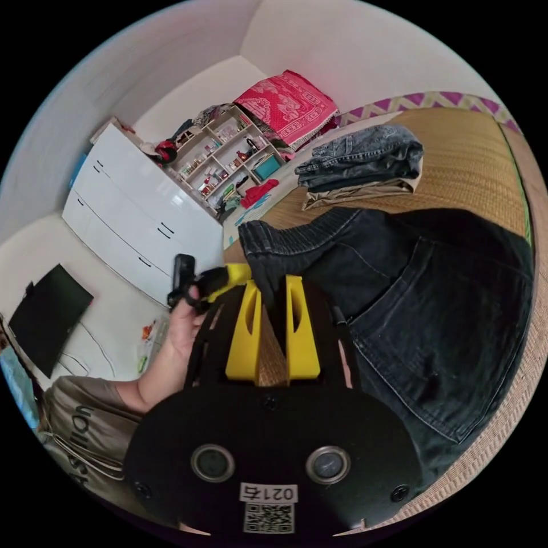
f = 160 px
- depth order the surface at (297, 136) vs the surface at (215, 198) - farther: surface at (215, 198)
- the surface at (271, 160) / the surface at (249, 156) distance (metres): 0.34
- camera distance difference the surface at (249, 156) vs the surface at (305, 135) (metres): 0.40
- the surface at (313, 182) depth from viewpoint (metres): 0.51
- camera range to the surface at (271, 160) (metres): 2.10
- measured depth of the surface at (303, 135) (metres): 1.63
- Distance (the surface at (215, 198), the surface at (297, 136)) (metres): 1.55
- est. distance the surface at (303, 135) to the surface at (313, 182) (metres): 1.94
